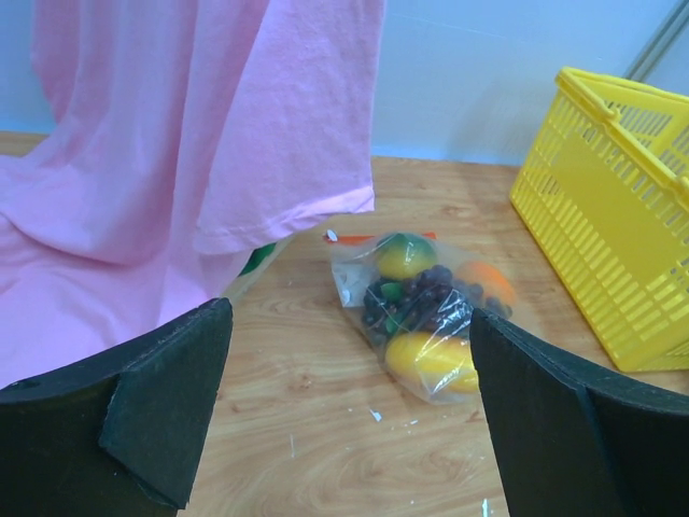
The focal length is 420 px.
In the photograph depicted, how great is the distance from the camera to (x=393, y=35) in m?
0.651

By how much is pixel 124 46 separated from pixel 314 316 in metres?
0.326

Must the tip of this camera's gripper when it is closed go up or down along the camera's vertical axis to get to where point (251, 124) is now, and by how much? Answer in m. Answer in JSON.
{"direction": "up", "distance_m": 0.102}

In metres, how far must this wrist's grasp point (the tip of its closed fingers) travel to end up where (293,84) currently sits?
0.163

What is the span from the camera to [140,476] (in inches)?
3.47

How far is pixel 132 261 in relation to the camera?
43.9 centimetres

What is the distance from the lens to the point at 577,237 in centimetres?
62.7

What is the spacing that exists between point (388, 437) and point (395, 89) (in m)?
0.561

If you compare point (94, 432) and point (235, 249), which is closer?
point (94, 432)

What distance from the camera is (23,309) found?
40.3 centimetres

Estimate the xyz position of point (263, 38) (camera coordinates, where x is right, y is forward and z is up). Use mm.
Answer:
(-49, 231, 124)

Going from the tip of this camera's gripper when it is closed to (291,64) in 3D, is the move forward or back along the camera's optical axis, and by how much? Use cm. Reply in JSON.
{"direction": "forward", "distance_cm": 9.3}

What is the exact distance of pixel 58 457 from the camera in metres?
0.064

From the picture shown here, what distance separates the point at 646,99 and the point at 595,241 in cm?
32.2

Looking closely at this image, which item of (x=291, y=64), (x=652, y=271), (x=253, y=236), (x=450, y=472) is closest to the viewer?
(x=291, y=64)

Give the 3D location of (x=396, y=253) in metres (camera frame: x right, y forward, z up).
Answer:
(0.051, 0.468, 0.010)

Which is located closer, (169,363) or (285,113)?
(169,363)

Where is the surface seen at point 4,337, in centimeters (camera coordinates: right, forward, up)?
(-31.7, 38.1, -6.9)

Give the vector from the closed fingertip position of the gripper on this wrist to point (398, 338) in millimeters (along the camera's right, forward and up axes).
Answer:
(51, 292, -61)

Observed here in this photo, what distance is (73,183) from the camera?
1.555 ft

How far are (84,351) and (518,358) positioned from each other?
0.412 m

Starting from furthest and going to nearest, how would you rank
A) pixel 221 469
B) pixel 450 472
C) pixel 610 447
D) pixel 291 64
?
pixel 450 472 → pixel 221 469 → pixel 291 64 → pixel 610 447

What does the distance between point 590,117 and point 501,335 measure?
1.987 feet

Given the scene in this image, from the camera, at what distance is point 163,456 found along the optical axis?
0.099 m

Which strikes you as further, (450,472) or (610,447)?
(450,472)

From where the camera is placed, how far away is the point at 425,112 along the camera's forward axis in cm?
77.4

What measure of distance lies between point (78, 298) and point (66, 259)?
55 millimetres
